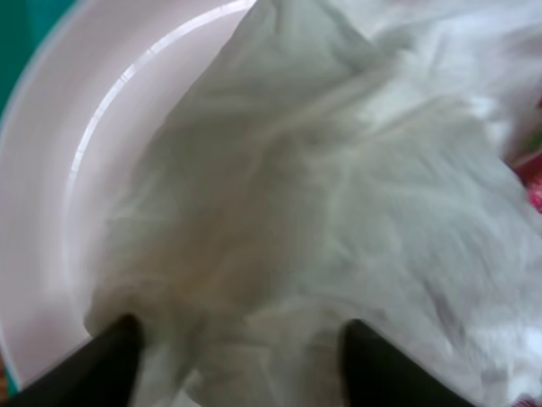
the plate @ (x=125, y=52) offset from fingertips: Left: 0.033 metres / up: 0.065 metres / forward: 0.043 metres.
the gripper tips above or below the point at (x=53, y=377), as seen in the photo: Above.
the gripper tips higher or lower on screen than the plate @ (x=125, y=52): Lower.
